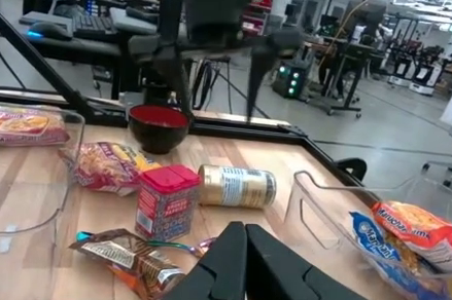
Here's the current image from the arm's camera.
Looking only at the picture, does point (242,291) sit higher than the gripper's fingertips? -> No
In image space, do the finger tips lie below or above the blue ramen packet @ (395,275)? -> Above
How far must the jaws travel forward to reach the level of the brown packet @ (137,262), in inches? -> 7.3 inches
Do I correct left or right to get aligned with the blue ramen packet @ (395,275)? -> Right
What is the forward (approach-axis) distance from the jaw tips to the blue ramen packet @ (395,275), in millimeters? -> 216 millimeters
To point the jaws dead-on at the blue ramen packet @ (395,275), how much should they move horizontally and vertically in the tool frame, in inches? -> Right: 7.6 inches; down: 6.9 inches
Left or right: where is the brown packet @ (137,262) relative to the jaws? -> Left
